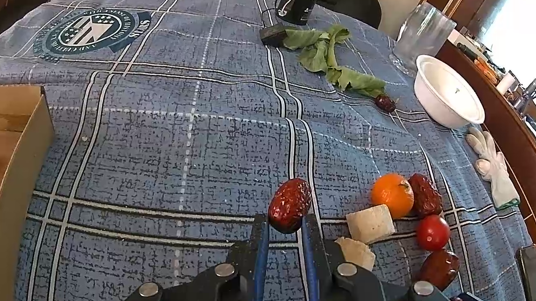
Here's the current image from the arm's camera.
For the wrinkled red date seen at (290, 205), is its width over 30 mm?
no
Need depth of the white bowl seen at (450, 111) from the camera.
Around 298 mm.
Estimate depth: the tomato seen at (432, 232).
Somewhere near 162 mm.
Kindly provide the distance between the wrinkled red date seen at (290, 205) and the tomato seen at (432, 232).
It's about 124 mm.
